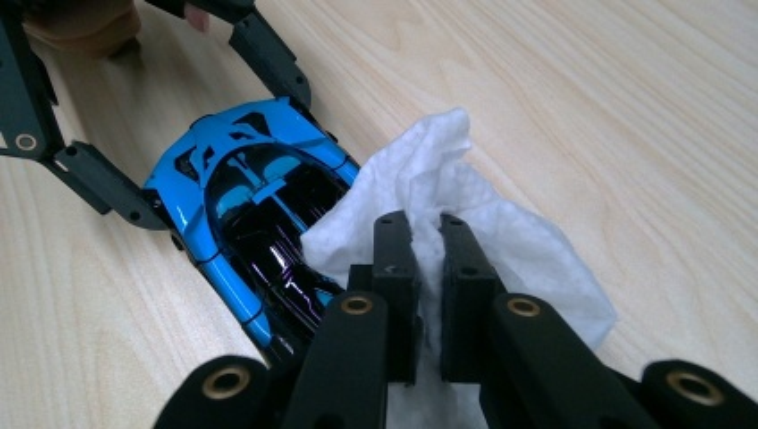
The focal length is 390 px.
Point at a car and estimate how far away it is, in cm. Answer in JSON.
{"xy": [254, 174], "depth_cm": 13.6}
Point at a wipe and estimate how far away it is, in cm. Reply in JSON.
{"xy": [417, 179], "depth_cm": 8.4}
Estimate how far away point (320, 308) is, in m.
0.10
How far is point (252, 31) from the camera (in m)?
0.15
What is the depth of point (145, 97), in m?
0.19
